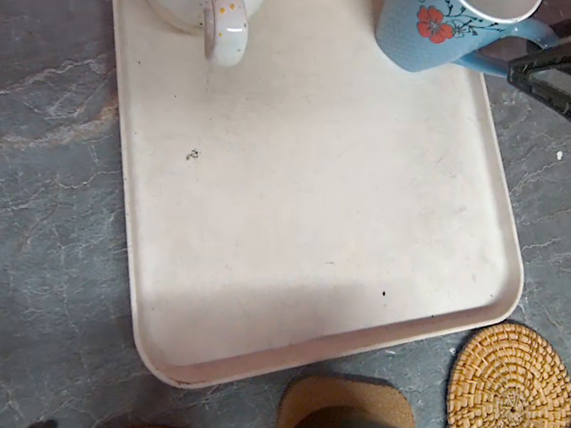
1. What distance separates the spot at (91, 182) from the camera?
31.2 cm
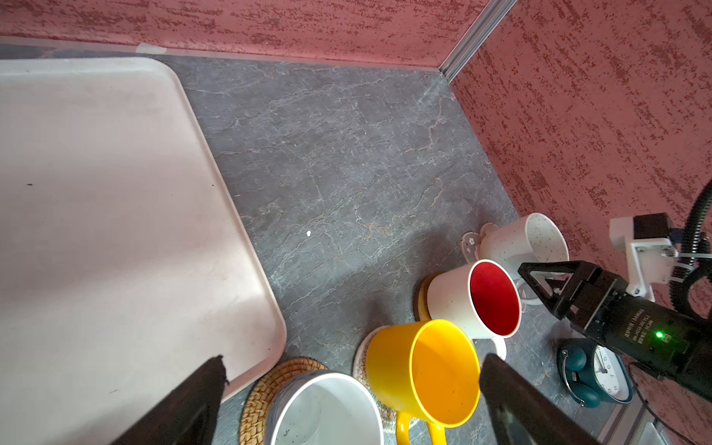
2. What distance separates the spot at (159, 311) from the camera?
24.8 cm
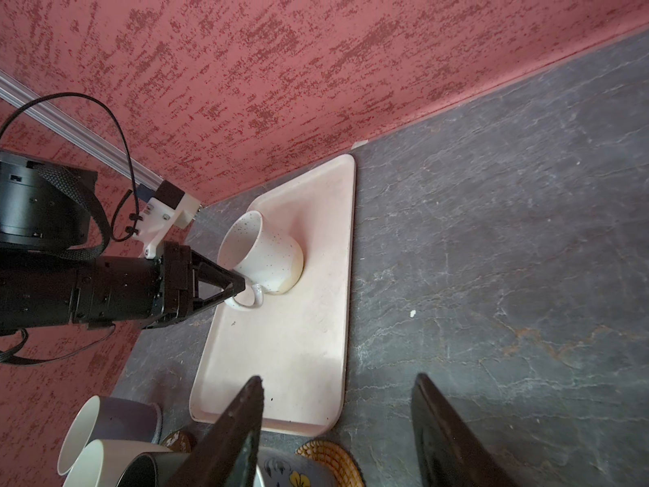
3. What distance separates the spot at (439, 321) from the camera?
26.4 cm
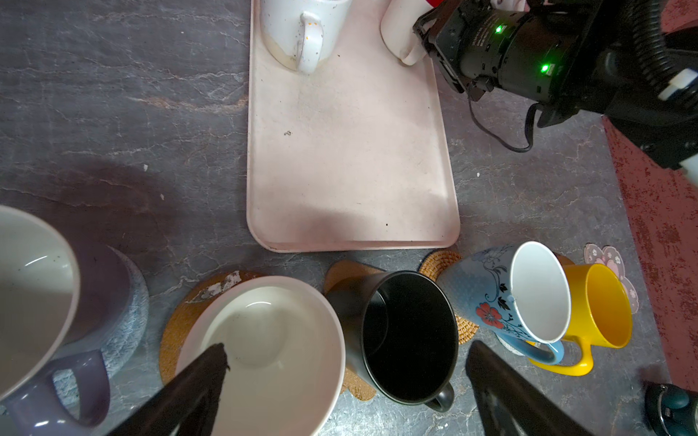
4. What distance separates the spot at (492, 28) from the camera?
22.1 cm
